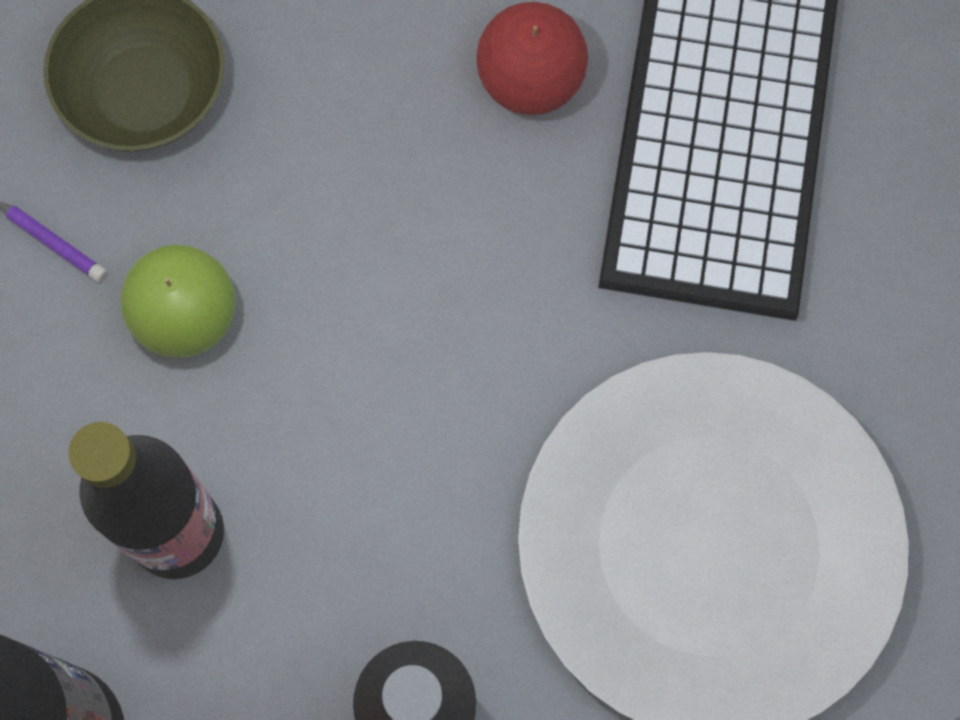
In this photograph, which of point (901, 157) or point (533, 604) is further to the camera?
point (901, 157)

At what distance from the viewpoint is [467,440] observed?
1.05 metres

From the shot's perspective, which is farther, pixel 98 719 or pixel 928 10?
pixel 928 10

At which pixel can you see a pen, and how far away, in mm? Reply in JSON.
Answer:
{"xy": [54, 242], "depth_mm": 1072}

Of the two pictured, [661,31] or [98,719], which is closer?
[98,719]

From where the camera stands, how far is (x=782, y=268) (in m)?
1.07

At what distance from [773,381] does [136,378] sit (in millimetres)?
406

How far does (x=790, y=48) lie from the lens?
1.11m

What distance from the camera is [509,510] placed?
1.04m

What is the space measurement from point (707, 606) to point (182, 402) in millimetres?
355

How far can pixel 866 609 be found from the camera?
100.9cm

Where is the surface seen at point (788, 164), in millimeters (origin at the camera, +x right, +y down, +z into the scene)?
(203, -129, 1086)

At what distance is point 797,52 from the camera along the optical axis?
3.636ft

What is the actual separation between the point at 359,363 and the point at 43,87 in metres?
0.29

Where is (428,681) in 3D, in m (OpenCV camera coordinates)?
(-0.026, 0.163, 0.836)

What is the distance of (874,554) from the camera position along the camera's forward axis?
1019 mm

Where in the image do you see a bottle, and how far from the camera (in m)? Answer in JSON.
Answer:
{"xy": [146, 500], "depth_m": 0.865}

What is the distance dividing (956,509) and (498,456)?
0.29m

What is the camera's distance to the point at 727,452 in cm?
104.6
